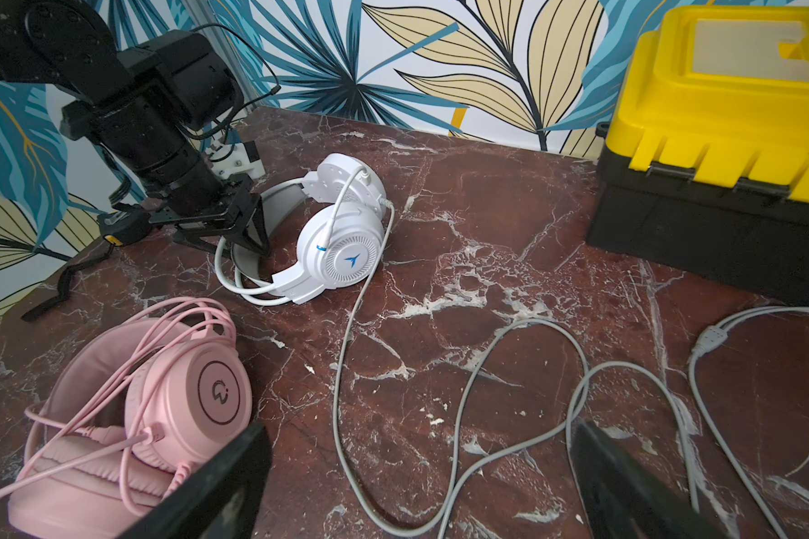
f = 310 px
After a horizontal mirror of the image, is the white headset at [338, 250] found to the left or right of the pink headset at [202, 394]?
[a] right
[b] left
[b]

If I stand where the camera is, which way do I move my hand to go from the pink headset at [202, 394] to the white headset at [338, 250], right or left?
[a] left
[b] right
[b]

